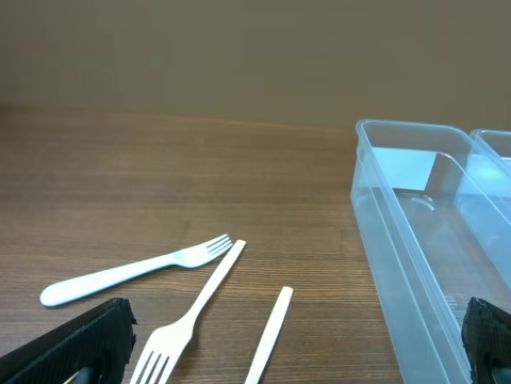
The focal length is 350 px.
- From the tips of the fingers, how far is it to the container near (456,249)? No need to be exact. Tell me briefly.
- Estimated at 13 inches.
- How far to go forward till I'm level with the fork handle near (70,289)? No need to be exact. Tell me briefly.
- About 6 inches.
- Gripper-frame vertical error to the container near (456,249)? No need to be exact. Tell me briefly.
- Shift 6 inches down.
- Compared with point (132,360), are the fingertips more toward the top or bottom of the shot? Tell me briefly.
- The fingertips are closer to the top edge than point (132,360).
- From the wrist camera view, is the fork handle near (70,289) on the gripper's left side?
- yes
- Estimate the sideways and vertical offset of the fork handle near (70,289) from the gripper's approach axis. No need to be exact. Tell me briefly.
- You'd move 7 inches left and 5 inches down.
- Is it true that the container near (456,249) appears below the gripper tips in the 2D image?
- No.
